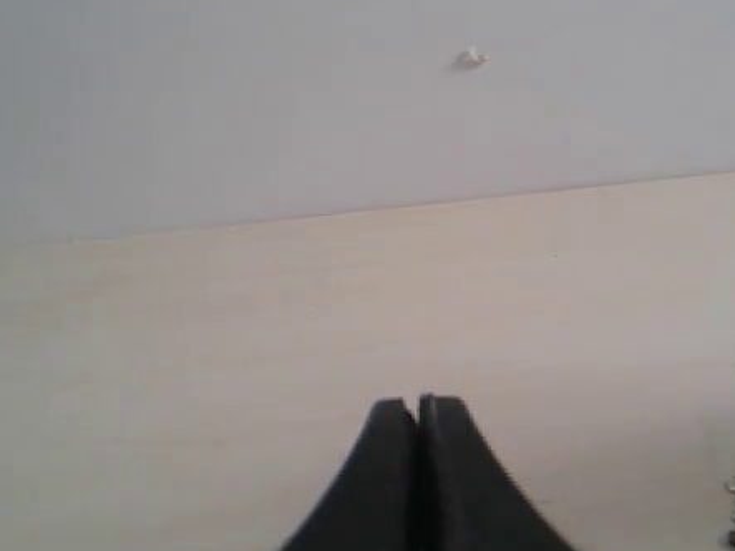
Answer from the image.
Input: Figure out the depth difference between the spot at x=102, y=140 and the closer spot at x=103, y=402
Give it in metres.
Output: 0.167 meters
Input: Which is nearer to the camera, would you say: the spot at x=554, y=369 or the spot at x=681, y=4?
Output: The spot at x=554, y=369
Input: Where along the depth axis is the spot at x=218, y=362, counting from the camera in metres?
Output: 0.534 meters
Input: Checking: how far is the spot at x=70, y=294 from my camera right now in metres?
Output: 0.636 meters
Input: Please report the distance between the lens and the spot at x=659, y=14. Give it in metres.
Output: 0.645 meters
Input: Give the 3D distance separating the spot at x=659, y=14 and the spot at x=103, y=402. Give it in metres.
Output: 0.507 meters
